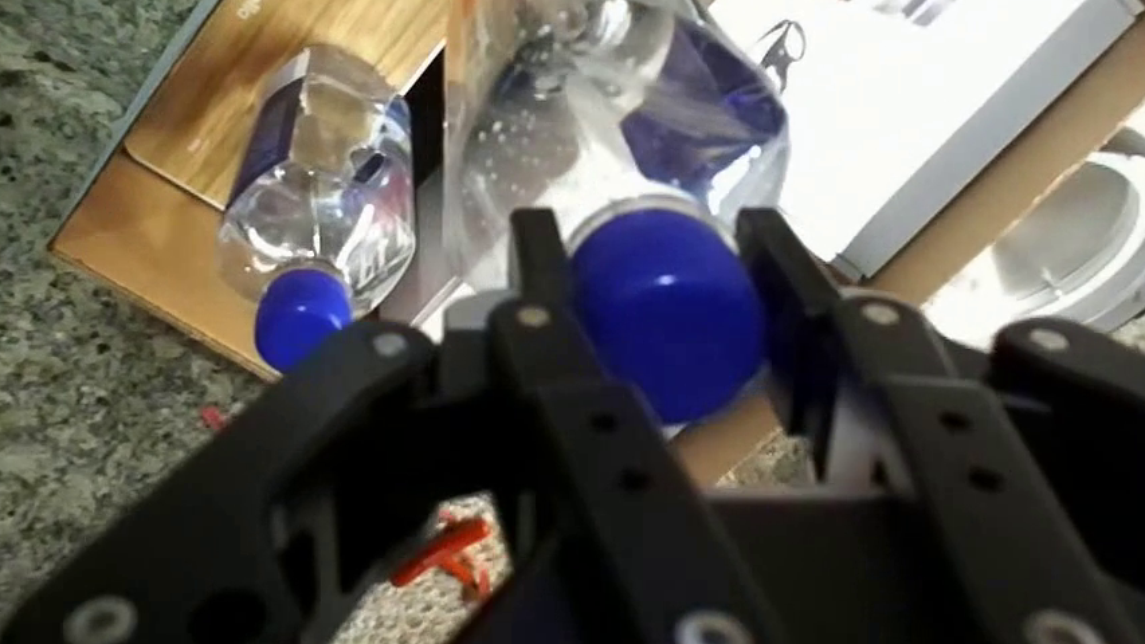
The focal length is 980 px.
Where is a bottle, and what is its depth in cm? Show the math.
Pixel: (318, 238)
Endpoints: (234, 184), (413, 243)
Size in pixels = sqrt((413 - 234)^2 + (243 - 184)^2) = 188 px
Real size ≈ 6.9 cm
Distance = focal length * real size / size in pixels = 980 * 6.9 / 188 = 36.0 cm
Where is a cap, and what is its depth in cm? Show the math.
Pixel: (665, 294)
Endpoints: (617, 215), (722, 404)
Size in pixels = sqrt((722 - 617)^2 + (404 - 215)^2) = 216 px
Real size ≈ 3.3 cm
Distance = focal length * real size / size in pixels = 980 * 3.3 / 216 = 15.0 cm
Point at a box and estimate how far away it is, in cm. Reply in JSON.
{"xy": [133, 238], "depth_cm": 42.4}
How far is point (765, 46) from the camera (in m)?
0.418
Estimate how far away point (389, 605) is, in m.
0.691
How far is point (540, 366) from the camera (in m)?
0.115
